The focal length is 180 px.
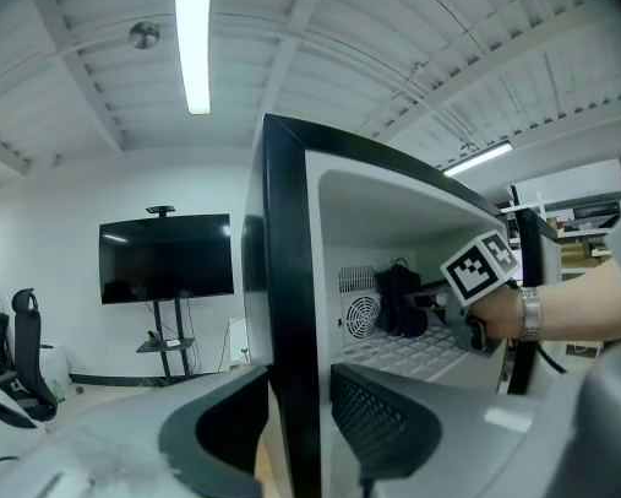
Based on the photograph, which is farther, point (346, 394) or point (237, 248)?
point (237, 248)

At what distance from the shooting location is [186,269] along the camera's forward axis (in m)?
1.366

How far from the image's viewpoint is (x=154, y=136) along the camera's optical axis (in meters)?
1.698

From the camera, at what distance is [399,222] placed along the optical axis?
21.1 centimetres

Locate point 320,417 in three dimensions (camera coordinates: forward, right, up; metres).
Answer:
(0.090, 0.008, -0.107)

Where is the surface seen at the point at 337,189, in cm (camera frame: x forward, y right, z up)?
(13.1, 1.9, 4.3)

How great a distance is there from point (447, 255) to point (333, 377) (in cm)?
37.8

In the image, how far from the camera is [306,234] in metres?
0.095

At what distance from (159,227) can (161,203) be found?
56.9 cm

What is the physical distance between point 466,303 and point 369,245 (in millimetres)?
205

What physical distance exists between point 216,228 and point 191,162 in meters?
1.107

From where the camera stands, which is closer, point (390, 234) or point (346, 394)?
point (346, 394)

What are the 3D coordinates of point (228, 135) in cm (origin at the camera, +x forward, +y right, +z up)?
(202.1, -98.1, 142.8)

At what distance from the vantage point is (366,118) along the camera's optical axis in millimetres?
2004

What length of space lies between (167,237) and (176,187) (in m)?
0.787

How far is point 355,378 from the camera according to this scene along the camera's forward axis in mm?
69

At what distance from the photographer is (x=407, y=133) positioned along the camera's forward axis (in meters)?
2.127

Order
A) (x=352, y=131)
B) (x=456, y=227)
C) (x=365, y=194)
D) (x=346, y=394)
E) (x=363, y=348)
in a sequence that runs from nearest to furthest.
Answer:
(x=346, y=394) < (x=365, y=194) < (x=456, y=227) < (x=363, y=348) < (x=352, y=131)

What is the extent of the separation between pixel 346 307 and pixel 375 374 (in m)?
0.256

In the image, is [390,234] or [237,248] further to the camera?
[237,248]

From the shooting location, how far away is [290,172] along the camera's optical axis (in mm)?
89

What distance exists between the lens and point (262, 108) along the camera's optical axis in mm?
1598

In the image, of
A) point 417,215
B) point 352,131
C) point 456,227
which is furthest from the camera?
point 352,131
